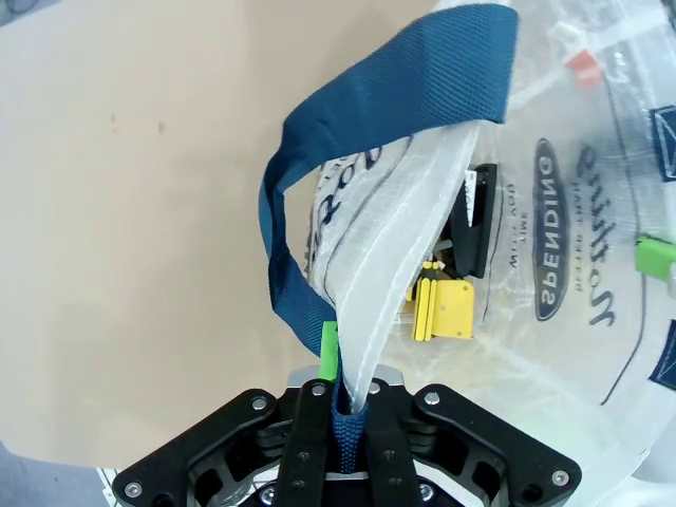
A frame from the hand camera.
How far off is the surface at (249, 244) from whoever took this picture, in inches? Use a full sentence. The estimated depth of the surface at (249, 244) from the camera is 14.8in.
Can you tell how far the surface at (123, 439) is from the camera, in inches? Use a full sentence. Seen from the camera, the surface at (123, 439) lies at a depth of 15.4in.
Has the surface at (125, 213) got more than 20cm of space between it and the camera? Yes.
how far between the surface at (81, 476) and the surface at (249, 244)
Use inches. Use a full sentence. The straight-line distance between the surface at (81, 476) and the surface at (249, 244) is 71.2in.
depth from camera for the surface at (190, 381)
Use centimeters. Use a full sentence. From the lens, the surface at (190, 381) is about 39.0cm away.
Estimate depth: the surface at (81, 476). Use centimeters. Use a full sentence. The distance between the lens and the surface at (81, 476) is 131.4cm.
